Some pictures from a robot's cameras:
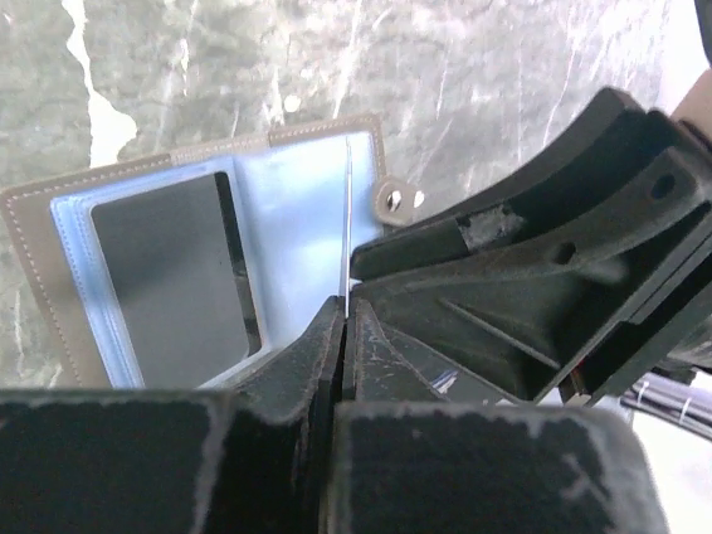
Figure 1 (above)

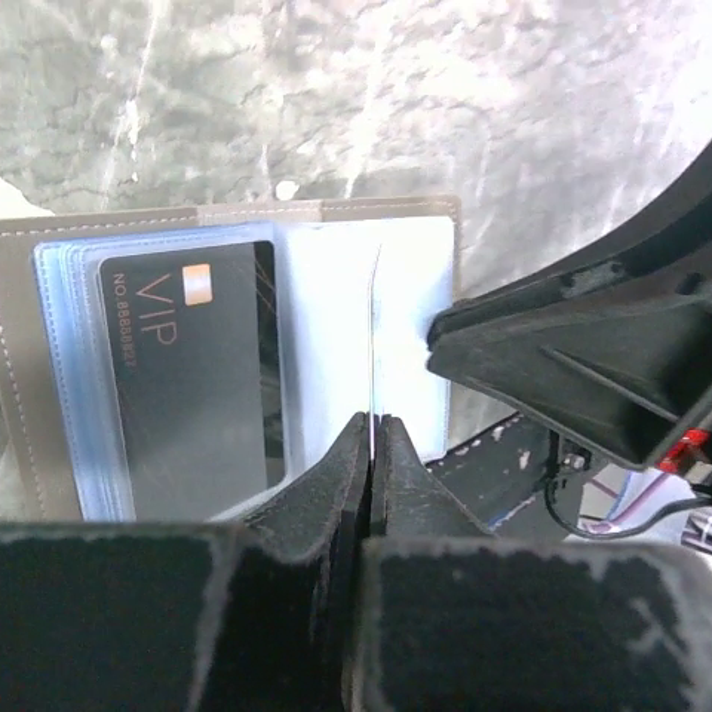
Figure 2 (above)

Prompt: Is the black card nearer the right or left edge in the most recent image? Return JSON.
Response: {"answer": "left"}

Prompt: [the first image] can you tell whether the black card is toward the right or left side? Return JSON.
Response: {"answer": "left"}

